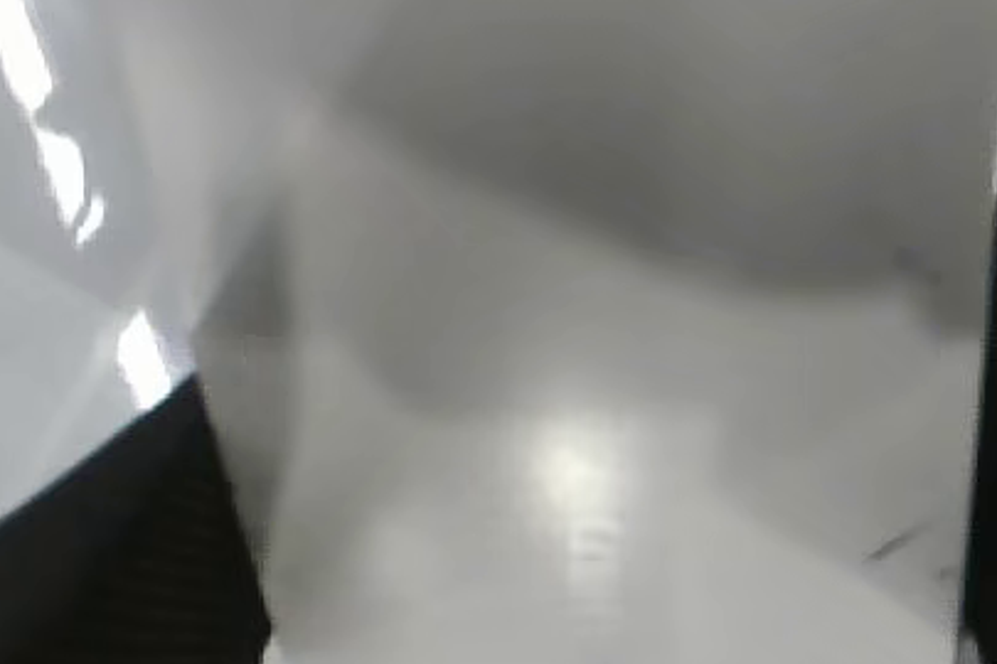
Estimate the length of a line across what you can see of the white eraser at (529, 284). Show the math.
Actual span ≈ 6.2 cm
Opposite edges: (188, 284), (983, 284)
Apparent span = 983 − 188 = 795 px
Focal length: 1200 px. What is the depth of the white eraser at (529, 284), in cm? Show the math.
Distance from the camera = focal length × actual span / apparent span = 1200 × 6.2 / 795 = 9.4 cm
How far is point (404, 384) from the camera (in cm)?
9.8
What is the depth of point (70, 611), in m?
0.078
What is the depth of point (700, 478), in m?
0.100
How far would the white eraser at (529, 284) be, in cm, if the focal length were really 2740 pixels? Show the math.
Distance from the camera = focal length × actual span / apparent span = 2740 × 6.2 / 795 = 21.4 cm
